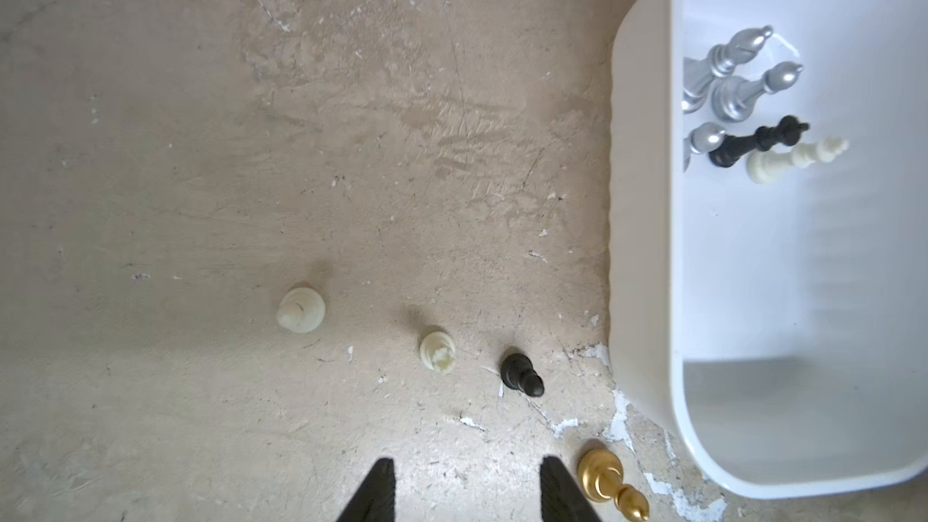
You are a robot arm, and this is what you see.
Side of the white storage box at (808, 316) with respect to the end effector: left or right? Right.
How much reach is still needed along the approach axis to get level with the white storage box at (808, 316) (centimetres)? 13.2 cm.
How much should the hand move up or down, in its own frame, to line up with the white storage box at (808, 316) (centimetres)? Down: 4.2 cm.
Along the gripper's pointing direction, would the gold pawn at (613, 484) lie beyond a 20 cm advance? No.
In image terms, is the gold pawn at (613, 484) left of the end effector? No.
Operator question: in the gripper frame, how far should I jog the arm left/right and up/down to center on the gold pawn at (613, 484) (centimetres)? Right: 7.2 cm and down: 9.1 cm.
